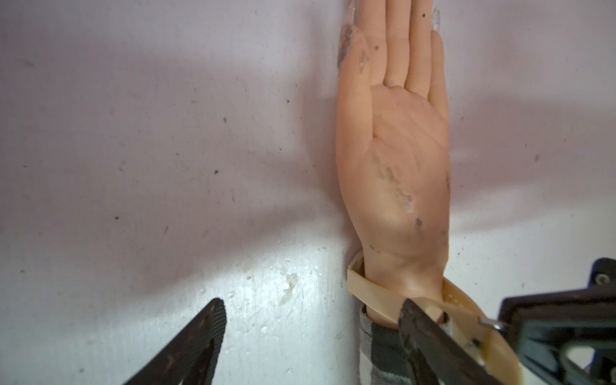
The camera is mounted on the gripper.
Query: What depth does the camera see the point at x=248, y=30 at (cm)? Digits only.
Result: 10.7
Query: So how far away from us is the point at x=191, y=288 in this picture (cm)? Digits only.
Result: 11.1
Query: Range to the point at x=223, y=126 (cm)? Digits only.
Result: 10.7
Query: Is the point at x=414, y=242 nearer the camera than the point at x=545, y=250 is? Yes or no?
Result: Yes
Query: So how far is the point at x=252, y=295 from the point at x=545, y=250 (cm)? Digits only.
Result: 33.7
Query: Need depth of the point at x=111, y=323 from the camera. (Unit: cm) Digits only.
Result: 10.0
